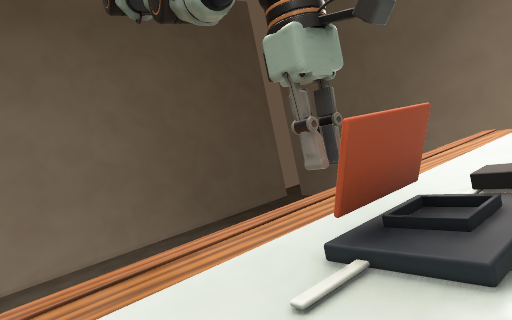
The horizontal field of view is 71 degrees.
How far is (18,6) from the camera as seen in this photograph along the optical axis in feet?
12.75

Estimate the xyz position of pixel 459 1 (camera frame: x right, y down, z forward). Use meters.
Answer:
(2.038, -1.587, 3.588)

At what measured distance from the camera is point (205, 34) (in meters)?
5.36

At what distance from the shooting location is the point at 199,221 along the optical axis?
4999mm

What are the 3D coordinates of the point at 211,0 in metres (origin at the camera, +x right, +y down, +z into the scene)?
(-0.063, -0.225, 0.505)

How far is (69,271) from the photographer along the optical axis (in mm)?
3948

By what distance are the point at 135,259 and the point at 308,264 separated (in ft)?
13.21

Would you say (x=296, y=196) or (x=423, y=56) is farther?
(x=296, y=196)

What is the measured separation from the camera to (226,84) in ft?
18.08

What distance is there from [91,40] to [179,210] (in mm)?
2382

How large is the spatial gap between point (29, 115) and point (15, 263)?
154.7cm

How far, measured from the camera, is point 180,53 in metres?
5.07

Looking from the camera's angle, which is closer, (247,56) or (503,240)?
(503,240)

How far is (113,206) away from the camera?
14.116ft

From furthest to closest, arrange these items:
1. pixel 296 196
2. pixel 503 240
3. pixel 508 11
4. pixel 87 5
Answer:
1. pixel 296 196
2. pixel 87 5
3. pixel 508 11
4. pixel 503 240

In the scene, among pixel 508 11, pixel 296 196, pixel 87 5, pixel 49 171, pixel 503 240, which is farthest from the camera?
pixel 296 196

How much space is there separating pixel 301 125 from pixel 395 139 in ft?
0.31

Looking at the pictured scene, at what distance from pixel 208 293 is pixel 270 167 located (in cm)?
564.1

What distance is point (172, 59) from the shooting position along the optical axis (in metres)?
4.98

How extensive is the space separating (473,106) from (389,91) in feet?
3.10

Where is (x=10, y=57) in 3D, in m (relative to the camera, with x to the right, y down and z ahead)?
(-2.601, -1.086, 3.796)

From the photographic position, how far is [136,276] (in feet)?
1.47

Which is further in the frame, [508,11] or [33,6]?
[33,6]
